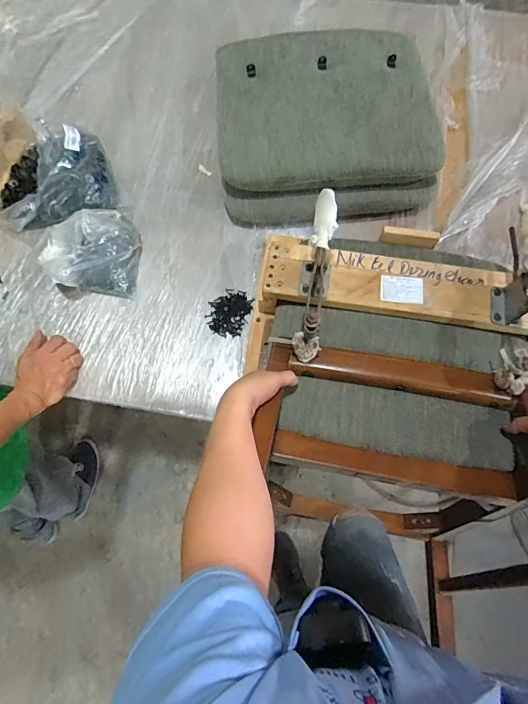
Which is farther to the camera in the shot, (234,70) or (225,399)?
(234,70)

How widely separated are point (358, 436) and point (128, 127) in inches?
34.94

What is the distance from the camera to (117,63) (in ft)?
3.337

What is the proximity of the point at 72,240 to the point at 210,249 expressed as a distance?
0.858 feet

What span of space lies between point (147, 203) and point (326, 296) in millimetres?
472

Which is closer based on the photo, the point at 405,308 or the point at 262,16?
the point at 405,308

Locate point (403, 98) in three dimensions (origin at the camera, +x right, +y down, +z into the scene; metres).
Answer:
(0.282, -0.513, 0.791)

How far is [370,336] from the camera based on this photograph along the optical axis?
676 mm

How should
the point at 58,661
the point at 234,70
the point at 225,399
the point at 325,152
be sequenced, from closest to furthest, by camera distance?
the point at 225,399 < the point at 325,152 < the point at 234,70 < the point at 58,661

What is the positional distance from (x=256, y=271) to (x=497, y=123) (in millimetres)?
660

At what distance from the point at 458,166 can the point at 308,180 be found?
372 millimetres

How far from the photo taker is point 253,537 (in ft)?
1.294

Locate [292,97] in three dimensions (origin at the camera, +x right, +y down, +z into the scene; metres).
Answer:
(0.057, -0.511, 0.784)

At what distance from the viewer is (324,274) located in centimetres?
66.9

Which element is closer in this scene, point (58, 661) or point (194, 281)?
point (194, 281)

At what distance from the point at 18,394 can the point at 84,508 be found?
2.801 feet

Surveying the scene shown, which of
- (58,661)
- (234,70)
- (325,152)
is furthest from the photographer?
(58,661)

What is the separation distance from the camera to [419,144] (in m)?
0.741

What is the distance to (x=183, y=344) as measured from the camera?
760 millimetres

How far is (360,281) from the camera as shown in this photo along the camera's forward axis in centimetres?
67.4

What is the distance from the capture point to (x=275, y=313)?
0.725 metres

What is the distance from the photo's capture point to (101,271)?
768 mm

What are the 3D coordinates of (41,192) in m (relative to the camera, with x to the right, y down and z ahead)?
(-0.463, -0.331, 0.812)
